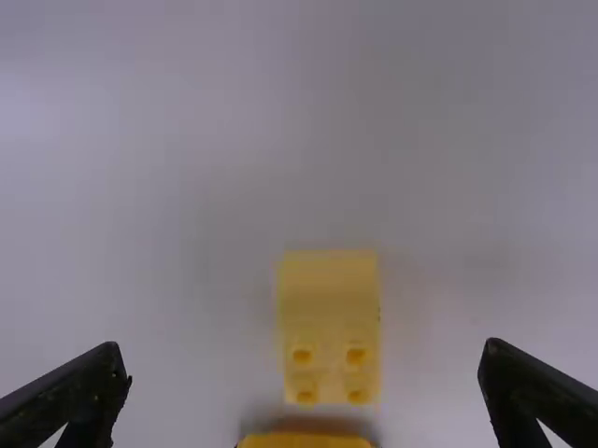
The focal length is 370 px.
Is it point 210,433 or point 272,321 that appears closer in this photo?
point 272,321

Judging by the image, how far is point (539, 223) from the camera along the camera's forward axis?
0.375ft

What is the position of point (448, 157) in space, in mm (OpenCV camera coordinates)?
(45, -21, 110)

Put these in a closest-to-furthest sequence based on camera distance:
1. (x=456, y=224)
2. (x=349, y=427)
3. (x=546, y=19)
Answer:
(x=546, y=19), (x=456, y=224), (x=349, y=427)

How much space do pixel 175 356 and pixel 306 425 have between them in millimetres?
62

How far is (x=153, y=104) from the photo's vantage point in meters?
0.112

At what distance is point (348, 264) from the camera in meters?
0.116

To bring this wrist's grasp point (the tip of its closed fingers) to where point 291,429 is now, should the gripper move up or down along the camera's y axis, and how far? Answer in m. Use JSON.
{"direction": "down", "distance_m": 0.051}

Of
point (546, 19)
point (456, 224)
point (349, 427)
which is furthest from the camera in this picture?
point (349, 427)

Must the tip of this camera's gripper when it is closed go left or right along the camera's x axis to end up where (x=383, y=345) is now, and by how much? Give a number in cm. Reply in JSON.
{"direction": "right", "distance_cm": 3.0}

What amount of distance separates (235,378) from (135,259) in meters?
0.062

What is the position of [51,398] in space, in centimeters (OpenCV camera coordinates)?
(-4.8, 3.3, 6.9)

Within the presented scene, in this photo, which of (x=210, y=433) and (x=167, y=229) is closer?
(x=167, y=229)

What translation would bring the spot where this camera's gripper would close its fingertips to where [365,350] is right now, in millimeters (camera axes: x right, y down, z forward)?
(19, 2, 16)

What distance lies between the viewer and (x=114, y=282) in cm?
13.7

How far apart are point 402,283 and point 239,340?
6.5 cm

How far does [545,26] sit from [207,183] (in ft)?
0.344

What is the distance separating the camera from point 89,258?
13.4 cm

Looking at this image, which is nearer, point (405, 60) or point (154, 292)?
point (405, 60)

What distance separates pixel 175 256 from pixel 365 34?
0.309 ft

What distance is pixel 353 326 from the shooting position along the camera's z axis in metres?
0.108

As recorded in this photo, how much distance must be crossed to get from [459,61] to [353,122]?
33 millimetres

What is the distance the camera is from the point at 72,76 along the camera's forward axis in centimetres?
11.1

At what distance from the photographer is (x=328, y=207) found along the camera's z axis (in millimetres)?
119

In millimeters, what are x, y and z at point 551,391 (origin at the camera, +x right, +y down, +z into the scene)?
(47, 31, 68)

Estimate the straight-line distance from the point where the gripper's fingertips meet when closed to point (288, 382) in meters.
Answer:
0.028

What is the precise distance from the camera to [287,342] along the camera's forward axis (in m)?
0.113
